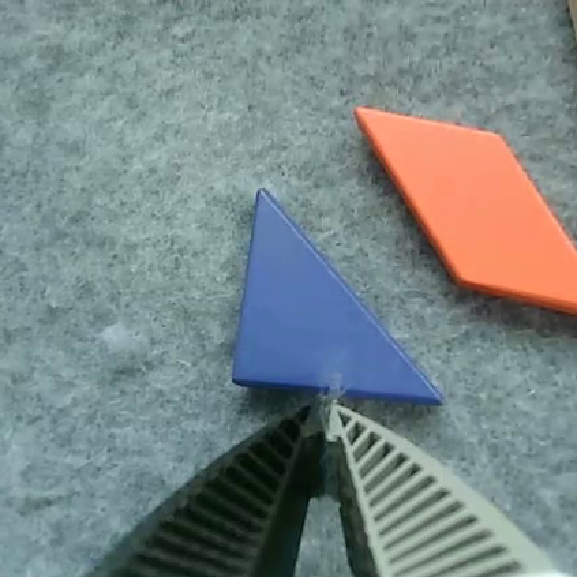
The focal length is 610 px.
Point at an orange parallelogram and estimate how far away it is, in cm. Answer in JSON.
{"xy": [483, 210], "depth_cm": 13.4}
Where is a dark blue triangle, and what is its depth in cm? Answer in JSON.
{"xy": [307, 321], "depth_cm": 13.4}
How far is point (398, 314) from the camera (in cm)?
14.2
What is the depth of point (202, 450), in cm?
14.2
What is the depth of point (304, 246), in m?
0.137
